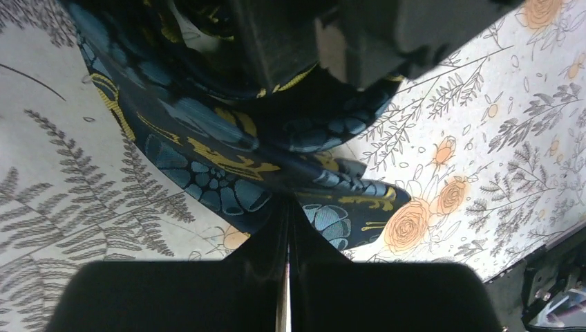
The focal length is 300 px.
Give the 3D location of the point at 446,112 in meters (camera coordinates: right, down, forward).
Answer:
(0.095, -0.035, 0.183)

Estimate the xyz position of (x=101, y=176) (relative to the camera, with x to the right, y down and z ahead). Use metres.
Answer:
(-0.076, 0.003, 0.115)

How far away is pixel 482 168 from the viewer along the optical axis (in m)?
0.217

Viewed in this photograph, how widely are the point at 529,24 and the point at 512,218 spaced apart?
15.8cm

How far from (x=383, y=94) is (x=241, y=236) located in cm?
9.8

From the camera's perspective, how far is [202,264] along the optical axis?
3.4 centimetres

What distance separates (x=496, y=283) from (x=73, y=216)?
0.339m

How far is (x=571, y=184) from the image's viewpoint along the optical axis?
0.286 meters

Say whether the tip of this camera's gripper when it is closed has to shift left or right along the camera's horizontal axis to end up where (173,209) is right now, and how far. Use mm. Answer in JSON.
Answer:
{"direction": "left", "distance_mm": 51}

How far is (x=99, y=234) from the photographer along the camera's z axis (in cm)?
12.1

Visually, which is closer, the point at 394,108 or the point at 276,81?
the point at 276,81

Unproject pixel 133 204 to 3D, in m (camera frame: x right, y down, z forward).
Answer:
(-0.067, 0.015, 0.123)

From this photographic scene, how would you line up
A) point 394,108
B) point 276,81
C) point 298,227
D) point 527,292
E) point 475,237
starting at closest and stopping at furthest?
1. point 276,81
2. point 298,227
3. point 394,108
4. point 475,237
5. point 527,292

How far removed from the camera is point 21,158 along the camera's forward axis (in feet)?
0.337

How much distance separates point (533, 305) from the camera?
31.7cm

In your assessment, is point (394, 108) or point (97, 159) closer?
point (97, 159)

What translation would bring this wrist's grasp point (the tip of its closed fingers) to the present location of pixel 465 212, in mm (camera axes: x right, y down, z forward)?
(133, 14, 76)

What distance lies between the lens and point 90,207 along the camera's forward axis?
0.383ft

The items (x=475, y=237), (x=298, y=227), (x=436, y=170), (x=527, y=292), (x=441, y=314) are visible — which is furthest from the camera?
(x=527, y=292)

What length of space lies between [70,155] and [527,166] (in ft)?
1.003

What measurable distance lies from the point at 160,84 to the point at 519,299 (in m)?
0.395

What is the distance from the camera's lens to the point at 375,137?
16.6 centimetres

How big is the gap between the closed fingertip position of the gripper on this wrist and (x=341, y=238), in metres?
0.037

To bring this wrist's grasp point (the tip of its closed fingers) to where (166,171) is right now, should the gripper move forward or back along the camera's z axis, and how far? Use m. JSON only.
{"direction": "back", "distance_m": 0.030}

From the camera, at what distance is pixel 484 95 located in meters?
0.193

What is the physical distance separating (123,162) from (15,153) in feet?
0.107
